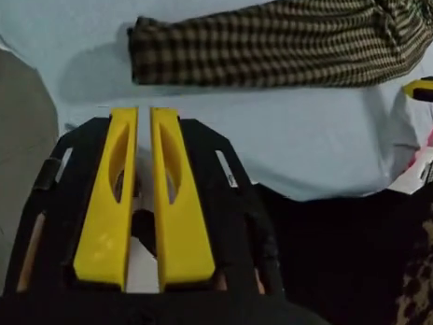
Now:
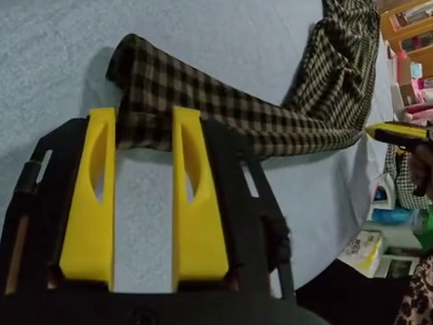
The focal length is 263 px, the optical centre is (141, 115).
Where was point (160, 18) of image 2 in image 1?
out of view
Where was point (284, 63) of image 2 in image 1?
out of view
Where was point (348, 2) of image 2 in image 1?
out of view
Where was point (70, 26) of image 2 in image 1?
out of view
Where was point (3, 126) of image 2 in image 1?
out of view
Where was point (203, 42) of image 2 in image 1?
out of view
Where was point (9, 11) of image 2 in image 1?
out of view
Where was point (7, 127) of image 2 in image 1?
out of view
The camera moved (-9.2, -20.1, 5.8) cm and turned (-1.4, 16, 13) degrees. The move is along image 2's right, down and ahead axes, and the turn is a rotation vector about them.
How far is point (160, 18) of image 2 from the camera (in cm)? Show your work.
Same point in image 1: out of view, so can't triangulate
Estimated depth ~ 23.9 cm
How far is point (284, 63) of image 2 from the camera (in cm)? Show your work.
Same point in image 1: out of view, so can't triangulate
Estimated depth ~ 32.1 cm
